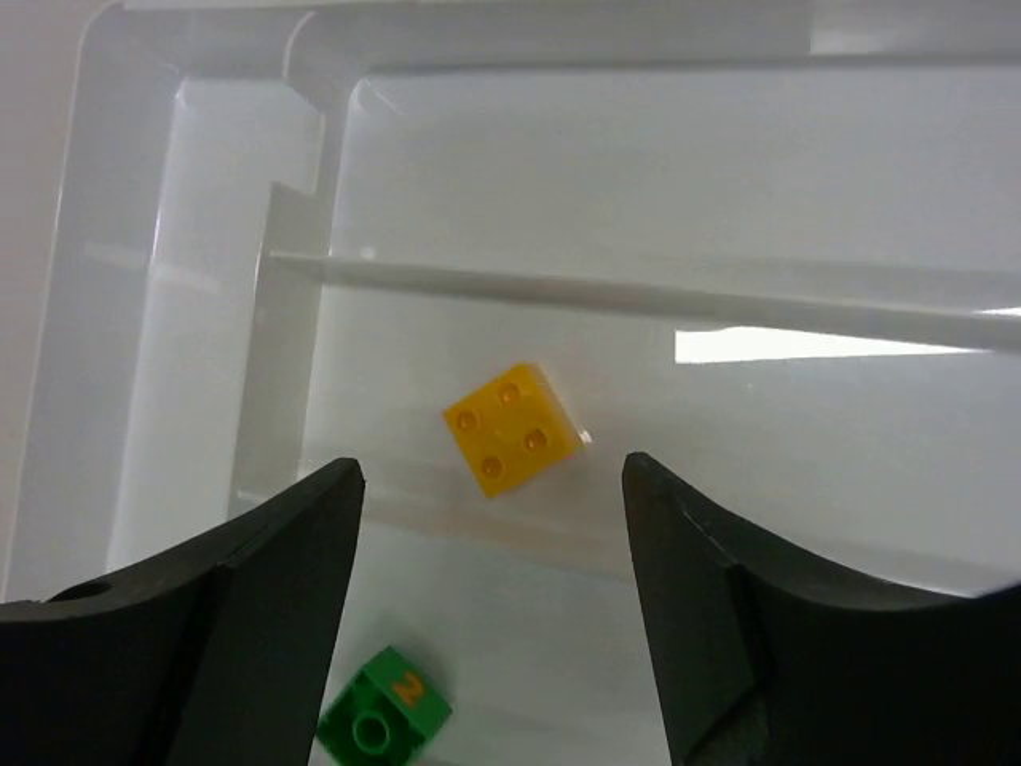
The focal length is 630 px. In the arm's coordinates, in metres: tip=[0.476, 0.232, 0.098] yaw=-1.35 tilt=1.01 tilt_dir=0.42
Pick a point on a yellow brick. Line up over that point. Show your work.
Yellow brick: at (508, 428)
Going straight down, the gripper lands at: (538, 465)
Gap right in the image: about -0.009 m
Gap up in the image: about 0.011 m
Image right, in the arm's axes = (cos(yaw), sin(yaw)) = (cos(-1.35), sin(-1.35)) = (0.219, -0.976)
Image up, in the arm's axes = (-sin(yaw), cos(yaw)) = (0.976, 0.219)
Move = gap right * image right + gap up * image up = -0.009 * (0.219, -0.976) + 0.011 * (0.976, 0.219) = (0.009, 0.011) m
New position = tip + move = (0.476, 0.232) + (0.009, 0.011) = (0.485, 0.243) m
Distance to move = sqrt(0.009^2 + 0.011^2) = 0.014 m
Lined up to begin with (within 0.02 m)? 0.014 < 0.02, so yes
